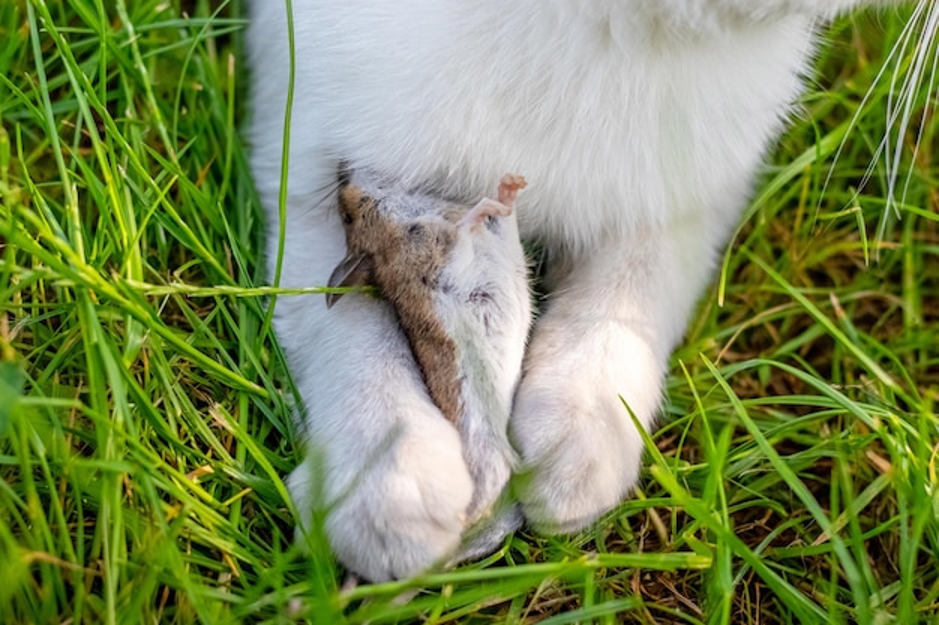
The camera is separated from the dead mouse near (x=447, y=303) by 37.2 centimeters.
